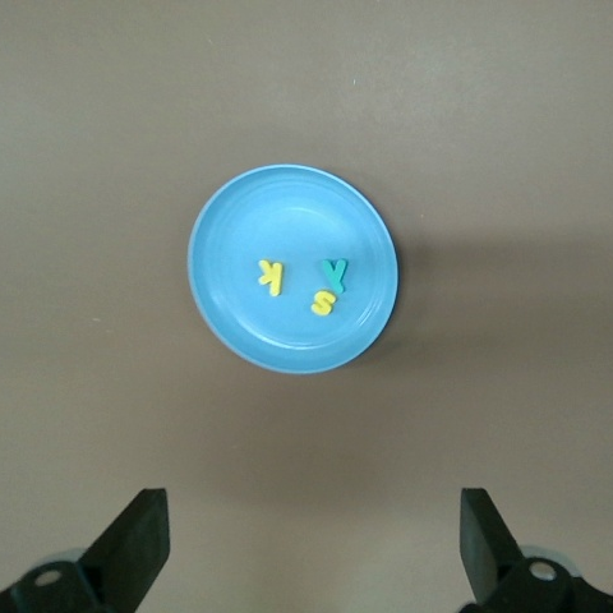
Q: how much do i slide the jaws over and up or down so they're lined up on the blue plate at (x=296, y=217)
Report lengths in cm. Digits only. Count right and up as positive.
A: [-3.7, 12.3]
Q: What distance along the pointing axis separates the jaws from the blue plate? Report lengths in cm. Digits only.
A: 30.6
